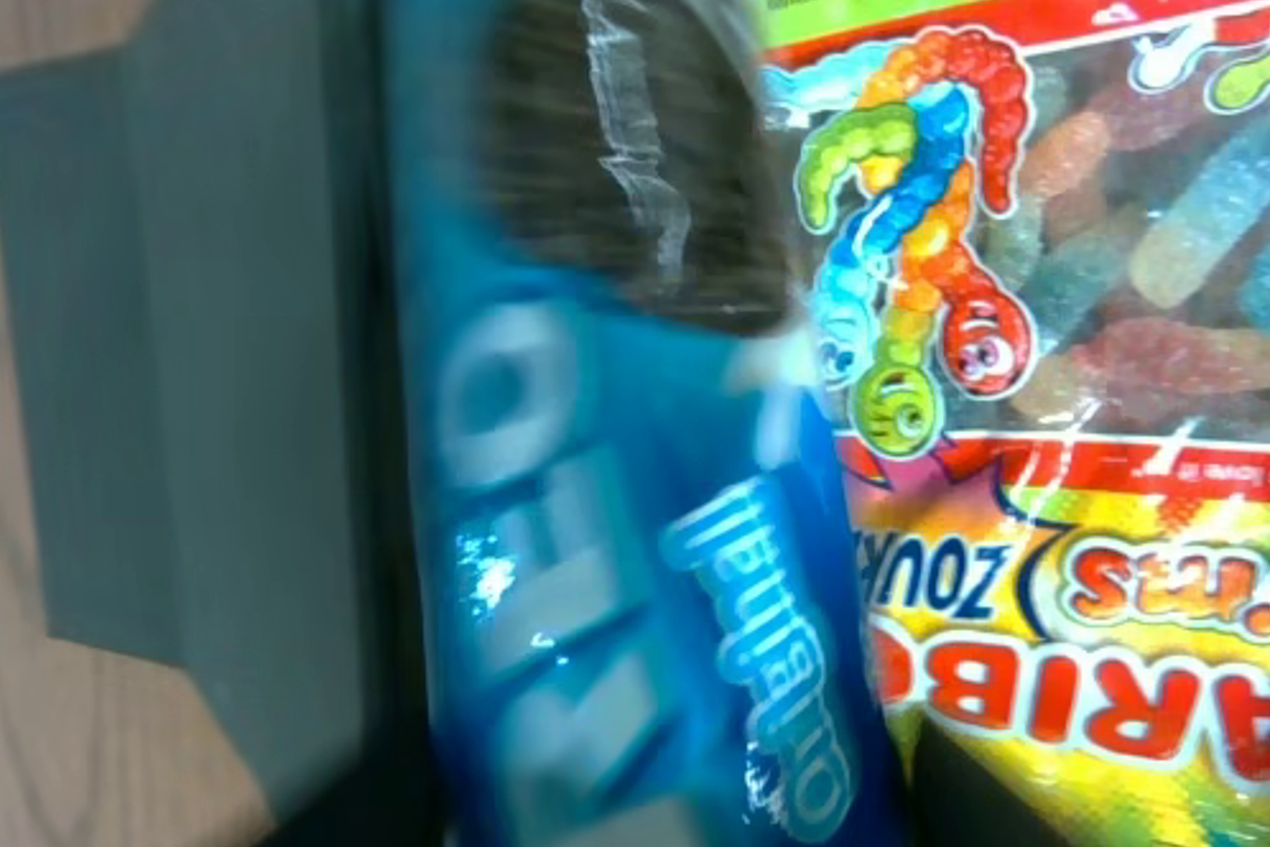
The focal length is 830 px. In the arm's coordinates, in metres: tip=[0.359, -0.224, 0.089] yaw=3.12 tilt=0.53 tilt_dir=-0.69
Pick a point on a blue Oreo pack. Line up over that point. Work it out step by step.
Blue Oreo pack: pixel (666, 753)
Spot straight below the gripper: (655, 744)
Error right in the image ≈ 0.011 m
Error up in the image ≈ 0.011 m
Image right, in the arm's axes = (cos(yaw), sin(yaw)) = (cos(3.12), sin(3.12)) = (-1.000, 0.022)
Image up, in the arm's axes = (-sin(yaw), cos(yaw)) = (-0.022, -1.000)
Move = error right × image right + error up × image up = 0.011 × (-1.000, 0.022) + 0.011 × (-0.022, -1.000) = (-0.011, -0.011) m
New position = tip + move = (0.359, -0.224) + (-0.011, -0.011) = (0.348, -0.235) m
Distance to move = √((-0.011)² + (-0.011)²) = 0.016 m
Lined up already (within 0.02 m)? 0.016 < 0.02, so yes
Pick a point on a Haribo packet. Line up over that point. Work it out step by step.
Haribo packet: pixel (1131, 184)
Spot straight below the gripper: (655, 744)
Error right in the image ≈ 0.049 m
Error up in the image ≈ 0.072 m
Image right, in the arm's axes = (cos(yaw), sin(yaw)) = (cos(3.12), sin(3.12)) = (-1.000, 0.022)
Image up, in the arm's axes = (-sin(yaw), cos(yaw)) = (-0.022, -1.000)
Move = error right × image right + error up × image up = 0.049 × (-1.000, 0.022) + 0.072 × (-0.022, -1.000) = (-0.051, -0.071) m
New position = tip + move = (0.359, -0.224) + (-0.051, -0.071) = (0.308, -0.295) m
Distance to move = √((-0.051)² + (-0.071)²) = 0.087 m
Lined up already (within 0.02 m)? 0.087 ≥ 0.02, so no
